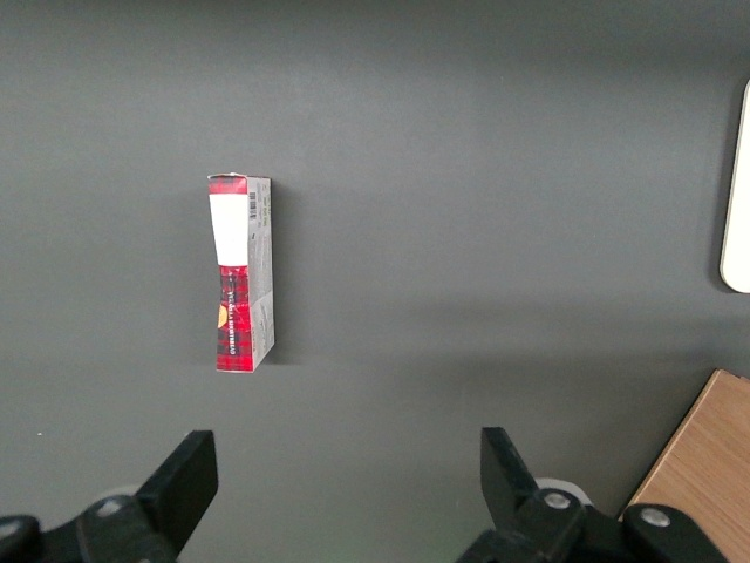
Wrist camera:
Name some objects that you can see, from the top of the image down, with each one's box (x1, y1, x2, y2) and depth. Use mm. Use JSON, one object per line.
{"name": "red and white box", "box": [209, 172, 274, 373], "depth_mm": 434}
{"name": "wooden block", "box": [630, 369, 750, 563], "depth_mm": 534}

